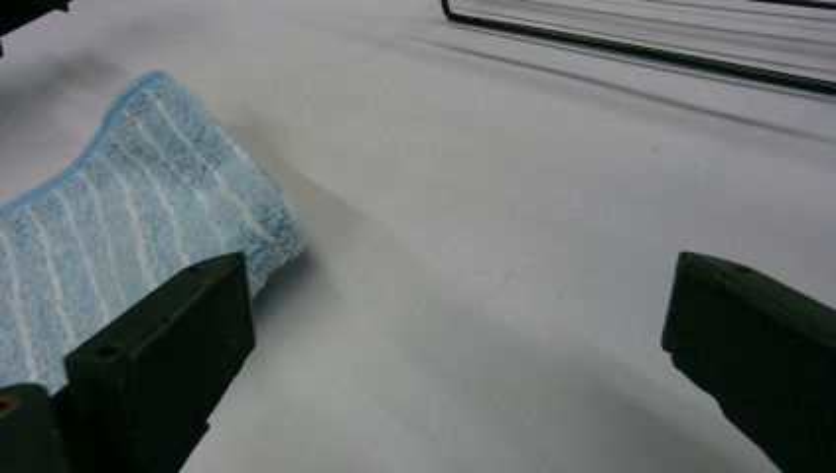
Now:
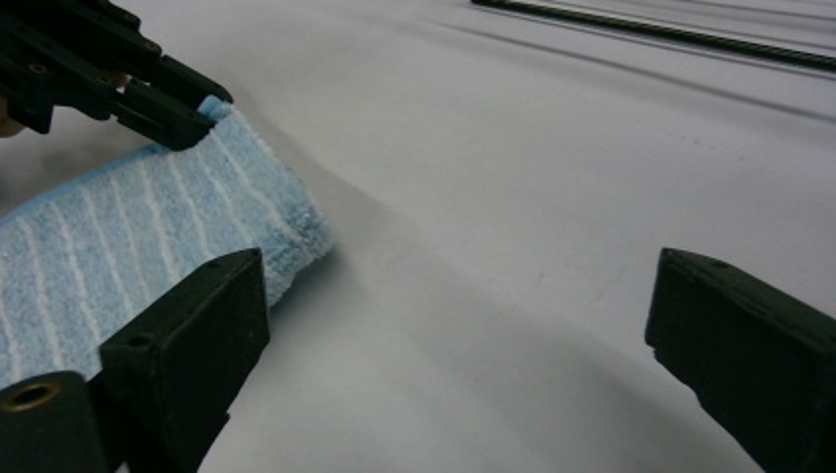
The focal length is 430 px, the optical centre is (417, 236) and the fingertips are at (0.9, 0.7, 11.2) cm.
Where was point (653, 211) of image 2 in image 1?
[614, 214]
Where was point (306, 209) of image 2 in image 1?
[279, 210]
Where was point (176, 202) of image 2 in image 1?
[156, 208]
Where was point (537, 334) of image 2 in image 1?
[504, 331]
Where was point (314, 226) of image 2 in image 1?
[287, 227]
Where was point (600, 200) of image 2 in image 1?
[565, 204]
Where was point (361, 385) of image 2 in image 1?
[334, 383]
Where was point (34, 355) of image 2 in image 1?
[6, 358]
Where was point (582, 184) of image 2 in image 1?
[548, 189]
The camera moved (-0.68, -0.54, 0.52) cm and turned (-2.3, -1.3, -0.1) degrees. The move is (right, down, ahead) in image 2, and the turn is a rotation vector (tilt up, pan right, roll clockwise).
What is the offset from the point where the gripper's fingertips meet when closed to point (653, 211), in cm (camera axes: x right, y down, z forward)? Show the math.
Match in image 1: (614, 214)
Lens distortion: small
Without the rotation = (614, 214) rotated by (2.3, 1.3, 0.1) degrees = (627, 197)
Shift in x = 627 − 653 = -26 px
Pixels from centre = 627 − 417 = 210 px
Depth = (focal length × move right − pixels from centre × move ahead) ÷ shift = (430 × (-0.68) − 210 × 0.52) ÷ (-26) = (-292.4 − 109.2) ÷ (-26) = -401.6 ÷ (-26) = 15.4 cm
Right of the camera = (x − centre x) × depth ÷ focal length = (653 − 417) × 15.4 ÷ 430 = 8.5 cm
Down from the camera = (y − centre y) × depth ÷ focal length = (211 − 236) × 15.4 ÷ 430 = -0.9 cm
From the fingertips = (right, down, depth) − fingertips = (8.5, -0.9, 15.4) − (0.9, 0.7, 11.2) = (7.6, -1.6, 4.2) cm
Would the fingertips close on that exact spot? no
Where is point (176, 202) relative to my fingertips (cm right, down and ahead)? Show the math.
Match in image 1: (156, 208)
Lens distortion: small
Without the rotation = (156, 208) rotated by (2.3, 1.3, 0.1) degrees = (168, 191)
Shift in y = 191 − 202 = -11 px
Pixels from centre = 191 − 236 = -45 px
Depth = (focal length × move down − pixels from centre × move ahead) ÷ shift = (430 × (-0.54) − (-45) × 0.52) ÷ (-11) = (-232.2 − (-23.4)) ÷ (-11) = -208.8 ÷ (-11) = 19.0 cm
Right of the camera = (x − centre x) × depth ÷ focal length = (176 − 417) × 19.0 ÷ 430 = -10.6 cm
Down from the camera = (y − centre y) × depth ÷ focal length = (202 − 236) × 19.0 ÷ 430 = -1.5 cm
From the fingertips = (right, down, depth) − fingertips = (-10.6, -1.5, 19.0) − (0.9, 0.7, 11.2) = (-11.5, -2.2, 7.8) cm
Would the fingertips close on that exact spot? no
